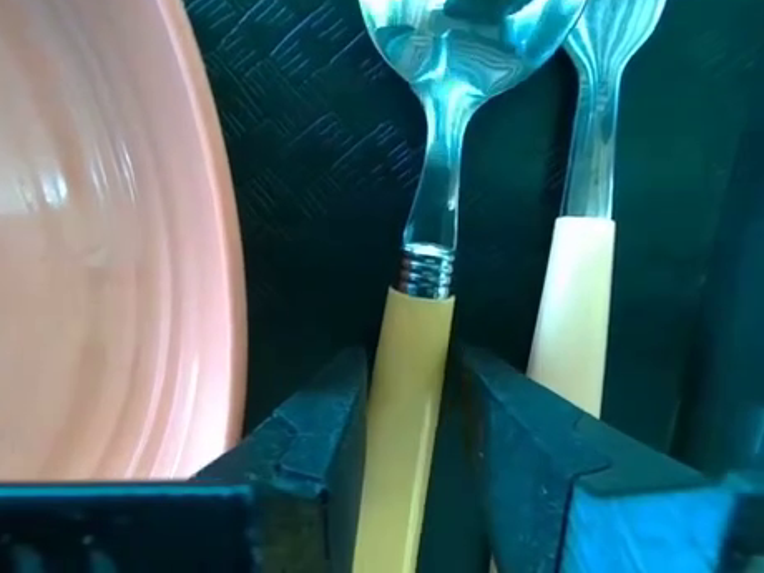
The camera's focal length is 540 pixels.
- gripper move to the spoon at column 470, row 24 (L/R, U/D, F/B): Right: 8 mm, then up: 64 mm, then forward: 8 mm
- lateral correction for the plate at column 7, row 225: Left
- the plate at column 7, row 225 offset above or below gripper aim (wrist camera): Up: 27 mm
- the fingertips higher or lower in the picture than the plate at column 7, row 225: Lower
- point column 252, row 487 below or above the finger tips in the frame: Below
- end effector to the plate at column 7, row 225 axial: 10 mm
